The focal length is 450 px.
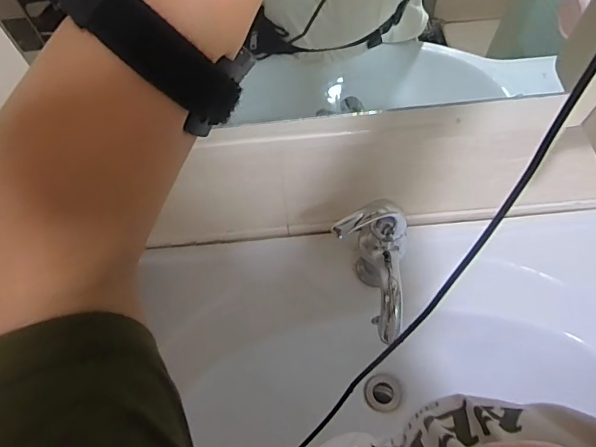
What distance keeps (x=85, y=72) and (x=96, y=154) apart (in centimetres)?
3.0

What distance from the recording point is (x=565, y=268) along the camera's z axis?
664 mm

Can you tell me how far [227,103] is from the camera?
0.199 meters

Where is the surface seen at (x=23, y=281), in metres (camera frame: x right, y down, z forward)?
(-0.103, 0.022, 0.167)

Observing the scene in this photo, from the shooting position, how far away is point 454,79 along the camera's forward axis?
89.7cm

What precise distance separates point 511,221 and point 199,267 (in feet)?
1.603

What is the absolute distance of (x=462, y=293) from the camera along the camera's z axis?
0.742 metres

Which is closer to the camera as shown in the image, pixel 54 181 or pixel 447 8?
pixel 54 181

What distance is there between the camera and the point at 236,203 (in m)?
0.641

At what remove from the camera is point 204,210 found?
64.4cm

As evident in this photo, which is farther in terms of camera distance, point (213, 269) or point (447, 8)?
point (447, 8)

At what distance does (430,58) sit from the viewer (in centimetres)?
91.1

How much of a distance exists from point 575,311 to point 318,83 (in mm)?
617

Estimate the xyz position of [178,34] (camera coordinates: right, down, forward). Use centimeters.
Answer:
(-4.4, -6.9, 16.4)

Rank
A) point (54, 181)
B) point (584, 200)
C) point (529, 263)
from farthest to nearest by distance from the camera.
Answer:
point (529, 263)
point (584, 200)
point (54, 181)

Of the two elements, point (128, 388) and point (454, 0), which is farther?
point (454, 0)

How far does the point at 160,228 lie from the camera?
2.050 feet

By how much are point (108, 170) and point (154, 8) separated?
62mm

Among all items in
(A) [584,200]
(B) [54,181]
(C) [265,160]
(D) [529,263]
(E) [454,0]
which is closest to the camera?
(B) [54,181]

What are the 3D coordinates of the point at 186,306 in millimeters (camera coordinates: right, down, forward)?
(-163, 121, 651)

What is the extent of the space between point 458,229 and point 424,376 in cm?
25.6

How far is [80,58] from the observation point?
0.164 meters

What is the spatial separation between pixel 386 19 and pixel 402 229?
44.9 cm
